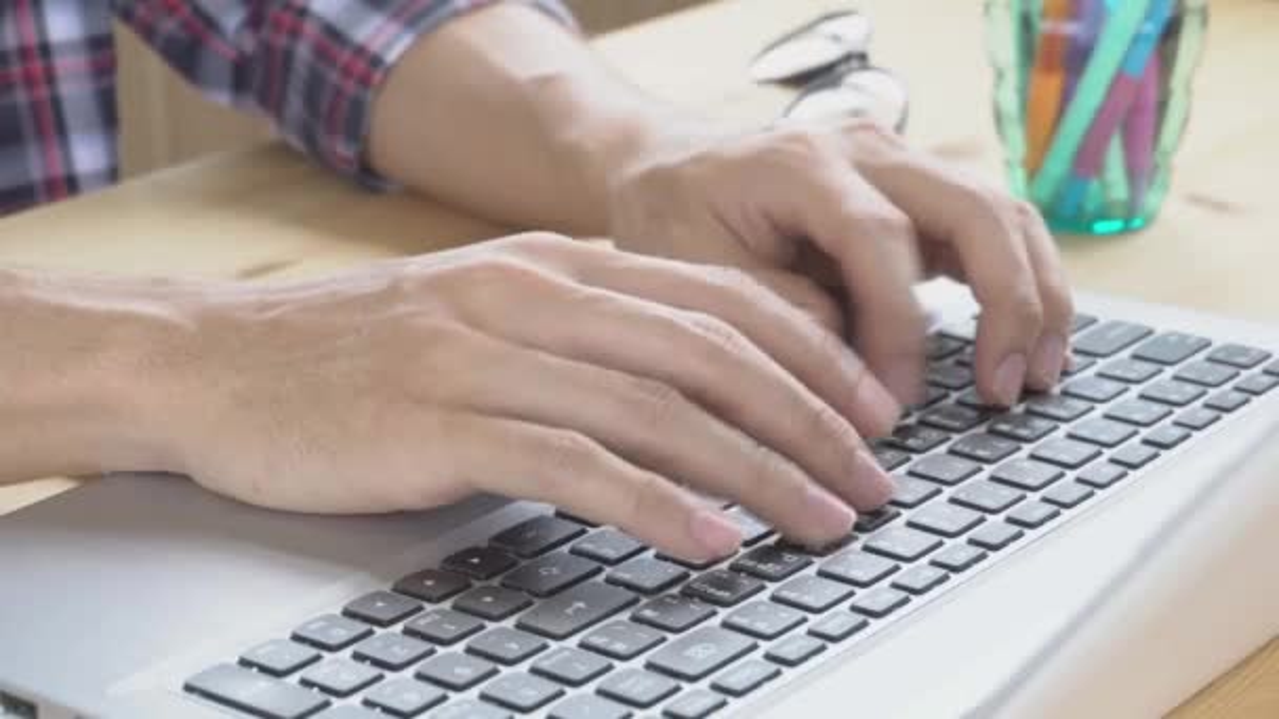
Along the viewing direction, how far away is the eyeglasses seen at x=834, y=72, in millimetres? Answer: 1724
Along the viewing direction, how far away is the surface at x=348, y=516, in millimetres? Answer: 1217
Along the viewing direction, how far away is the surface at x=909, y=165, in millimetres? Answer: 1411
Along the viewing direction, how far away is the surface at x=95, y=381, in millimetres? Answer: 1286
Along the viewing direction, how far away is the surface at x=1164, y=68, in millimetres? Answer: 1542
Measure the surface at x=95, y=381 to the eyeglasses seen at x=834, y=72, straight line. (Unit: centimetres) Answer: 54.9
